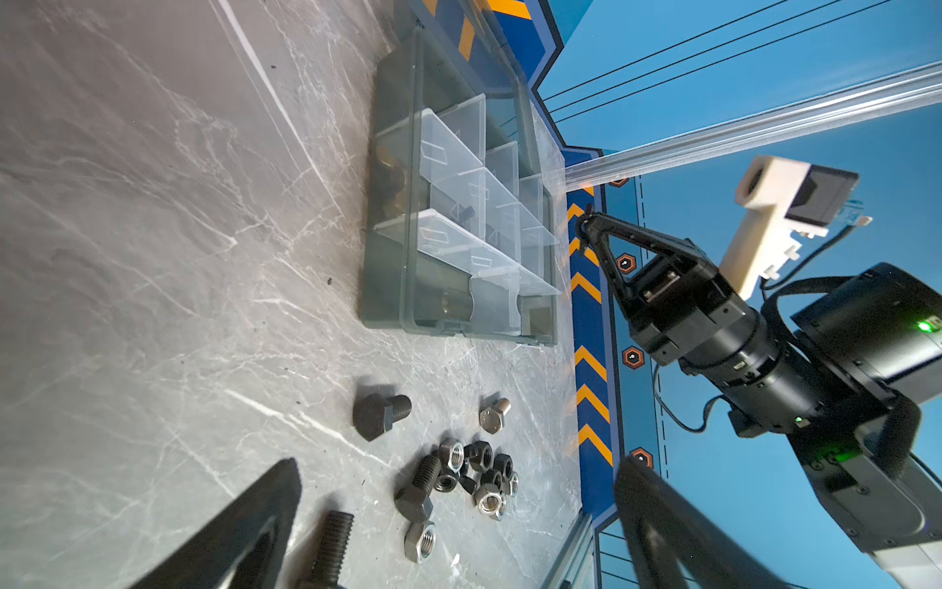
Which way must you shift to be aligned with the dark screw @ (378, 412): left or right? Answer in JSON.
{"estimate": "left"}
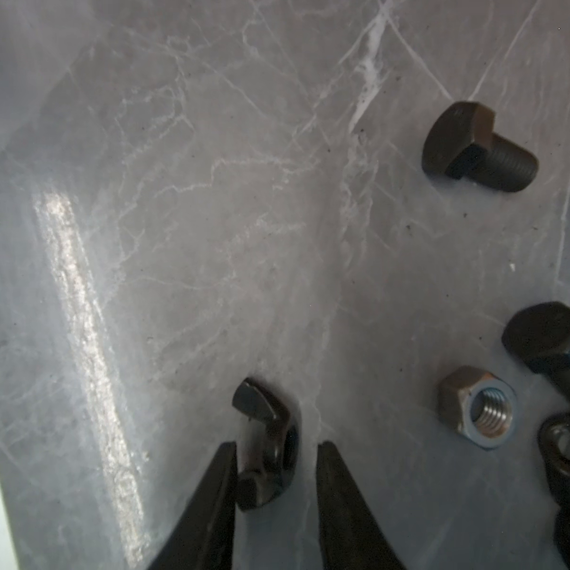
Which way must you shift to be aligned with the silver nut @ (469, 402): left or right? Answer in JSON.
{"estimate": "right"}
